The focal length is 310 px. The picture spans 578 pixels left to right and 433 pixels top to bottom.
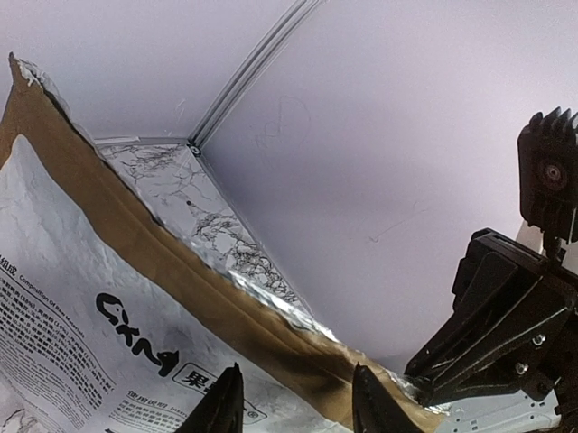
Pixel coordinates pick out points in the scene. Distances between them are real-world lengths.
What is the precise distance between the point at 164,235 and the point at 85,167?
0.122 ft

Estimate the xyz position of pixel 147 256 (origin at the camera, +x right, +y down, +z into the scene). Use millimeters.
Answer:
(-48, 11, 91)

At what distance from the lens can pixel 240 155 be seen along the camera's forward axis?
2.238ft

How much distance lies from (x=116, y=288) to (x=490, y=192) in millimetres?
560

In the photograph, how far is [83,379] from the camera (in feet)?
0.349

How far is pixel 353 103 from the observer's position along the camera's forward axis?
0.548 metres

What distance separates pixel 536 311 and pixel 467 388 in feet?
0.149

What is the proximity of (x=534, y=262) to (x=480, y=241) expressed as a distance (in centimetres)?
3.4

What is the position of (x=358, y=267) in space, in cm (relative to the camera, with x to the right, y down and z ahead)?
(12.8, 9.1, 60.3)

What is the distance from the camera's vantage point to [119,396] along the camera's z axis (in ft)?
0.362

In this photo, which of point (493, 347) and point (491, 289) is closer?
point (493, 347)

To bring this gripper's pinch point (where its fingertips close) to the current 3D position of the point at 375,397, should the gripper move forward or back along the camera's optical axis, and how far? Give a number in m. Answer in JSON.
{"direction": "back", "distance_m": 0.022}

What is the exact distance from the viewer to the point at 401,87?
19.76 inches

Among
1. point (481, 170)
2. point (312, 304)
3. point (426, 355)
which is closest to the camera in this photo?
point (426, 355)

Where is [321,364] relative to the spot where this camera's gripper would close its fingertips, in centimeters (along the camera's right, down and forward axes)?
(0.8, -0.5, 0.3)

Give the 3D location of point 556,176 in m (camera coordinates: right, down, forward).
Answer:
(0.114, -0.020, 0.098)

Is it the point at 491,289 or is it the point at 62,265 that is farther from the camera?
the point at 491,289

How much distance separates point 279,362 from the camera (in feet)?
0.317

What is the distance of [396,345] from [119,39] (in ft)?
2.523

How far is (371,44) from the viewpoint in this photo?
0.509m

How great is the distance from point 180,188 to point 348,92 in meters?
0.376

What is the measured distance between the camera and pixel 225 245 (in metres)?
0.553

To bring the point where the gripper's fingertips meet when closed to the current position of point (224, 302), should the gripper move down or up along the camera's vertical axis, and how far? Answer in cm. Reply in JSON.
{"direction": "up", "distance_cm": 2.8}

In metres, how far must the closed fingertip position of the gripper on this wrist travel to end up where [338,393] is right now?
0.018

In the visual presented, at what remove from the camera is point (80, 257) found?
0.096 metres

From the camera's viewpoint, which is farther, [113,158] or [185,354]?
[113,158]

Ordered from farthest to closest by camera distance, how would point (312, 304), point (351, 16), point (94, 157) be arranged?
1. point (312, 304)
2. point (351, 16)
3. point (94, 157)
